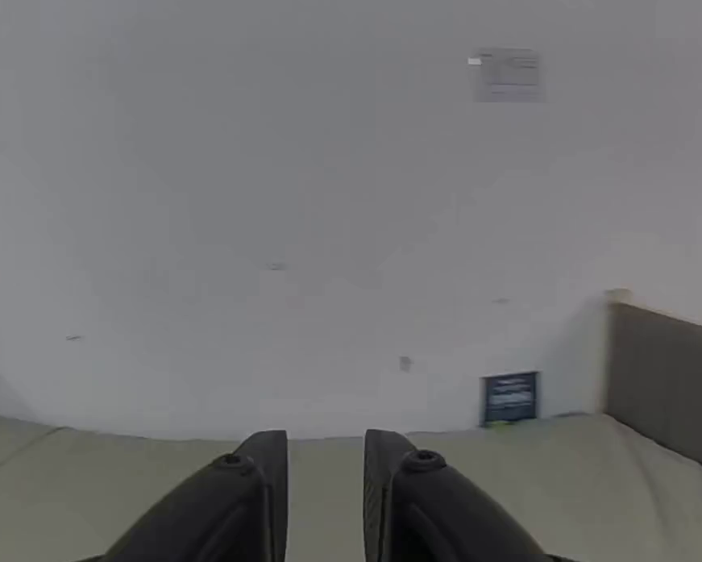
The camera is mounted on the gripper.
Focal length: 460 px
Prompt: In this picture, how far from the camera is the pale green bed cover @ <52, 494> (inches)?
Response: 31.4 in

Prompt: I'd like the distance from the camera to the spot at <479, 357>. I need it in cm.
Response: 124.2 cm

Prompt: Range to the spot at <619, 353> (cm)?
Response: 109.5 cm

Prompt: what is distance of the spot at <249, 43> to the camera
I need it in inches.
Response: 45.0 in

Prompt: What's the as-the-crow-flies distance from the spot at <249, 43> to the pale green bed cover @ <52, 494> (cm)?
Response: 125.2 cm

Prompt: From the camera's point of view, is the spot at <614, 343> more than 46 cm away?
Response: yes

